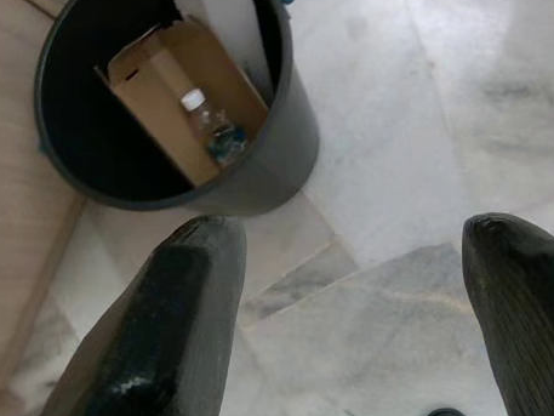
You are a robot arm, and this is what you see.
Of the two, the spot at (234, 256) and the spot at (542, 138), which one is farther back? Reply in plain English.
The spot at (542, 138) is further.
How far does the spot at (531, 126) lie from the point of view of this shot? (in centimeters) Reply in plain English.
I'd estimate 66 centimeters.
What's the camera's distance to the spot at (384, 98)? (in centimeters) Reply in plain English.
Looks like 73 centimeters.
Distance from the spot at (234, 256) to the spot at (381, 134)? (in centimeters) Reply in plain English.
Looks like 66 centimeters.
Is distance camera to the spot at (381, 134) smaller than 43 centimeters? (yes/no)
No.
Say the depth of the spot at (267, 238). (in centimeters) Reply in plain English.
I'd estimate 75 centimeters.
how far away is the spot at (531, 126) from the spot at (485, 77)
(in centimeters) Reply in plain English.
~10 centimeters
